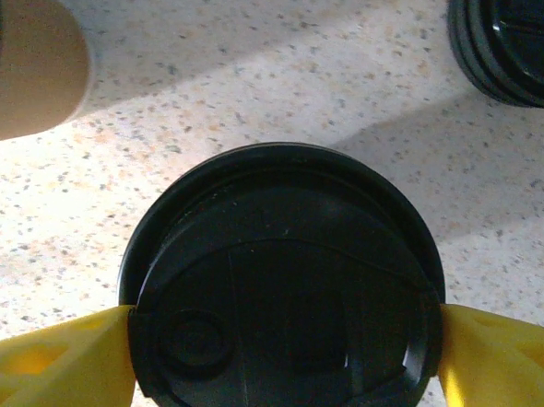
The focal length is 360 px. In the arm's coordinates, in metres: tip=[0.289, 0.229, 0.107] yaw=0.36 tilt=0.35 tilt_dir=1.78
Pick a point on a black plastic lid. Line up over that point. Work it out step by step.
Black plastic lid: at (511, 13)
Where the gripper would land: (287, 323)
Offset right in the image ≈ 0.098 m
Offset up in the image ≈ 0.099 m
Image right, in the arm's axes = (cos(yaw), sin(yaw)) = (cos(0.36), sin(0.36)) = (0.936, 0.352)
Image up, in the arm's axes = (-sin(yaw), cos(yaw)) = (-0.352, 0.936)
Move = offset right × image right + offset up × image up = 0.098 × (0.936, 0.352) + 0.099 × (-0.352, 0.936) = (0.057, 0.127) m
Goal = tip + move = (0.289, 0.229) + (0.057, 0.127) = (0.346, 0.356) m
Length of the move = √(0.057² + 0.127²) = 0.139 m
Lined up before moving (within 0.02 m)? 0.139 ≥ 0.02, so no
